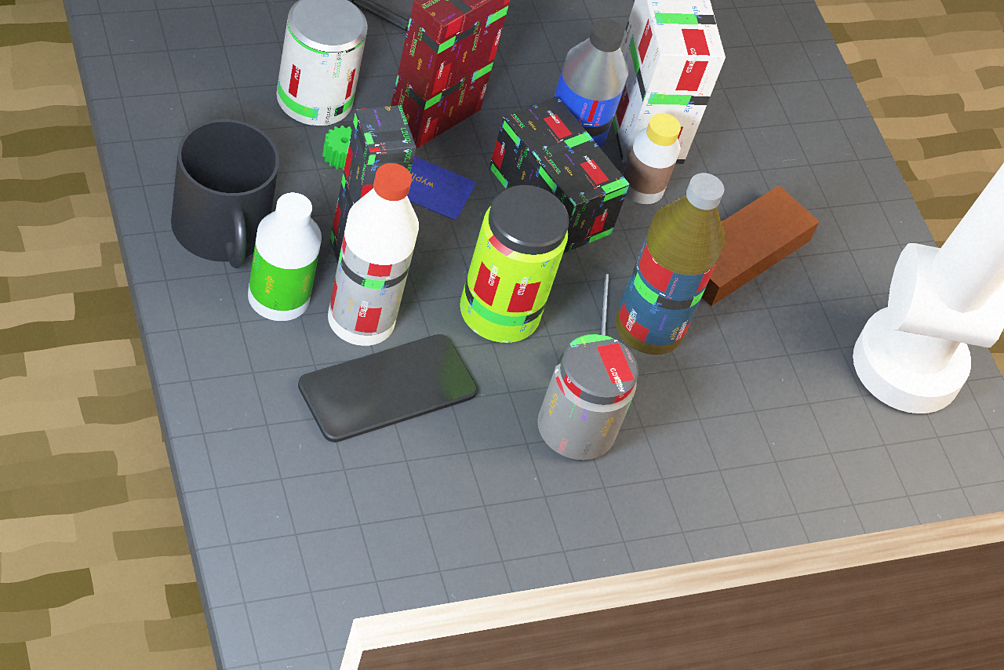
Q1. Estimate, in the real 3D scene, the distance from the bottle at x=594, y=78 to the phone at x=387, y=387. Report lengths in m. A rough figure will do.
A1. around 0.4 m

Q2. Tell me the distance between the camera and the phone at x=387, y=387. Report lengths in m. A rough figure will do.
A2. around 1.8 m

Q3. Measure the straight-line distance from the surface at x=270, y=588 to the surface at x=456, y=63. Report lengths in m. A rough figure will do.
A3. around 0.5 m

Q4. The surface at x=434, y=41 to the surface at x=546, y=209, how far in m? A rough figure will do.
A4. around 0.2 m

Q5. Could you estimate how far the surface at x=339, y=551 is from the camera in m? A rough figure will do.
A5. around 1.7 m

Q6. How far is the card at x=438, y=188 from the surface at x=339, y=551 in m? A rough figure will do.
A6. around 0.4 m

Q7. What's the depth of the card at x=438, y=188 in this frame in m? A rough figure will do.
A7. around 2.0 m

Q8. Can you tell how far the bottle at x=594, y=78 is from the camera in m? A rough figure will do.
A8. around 1.9 m

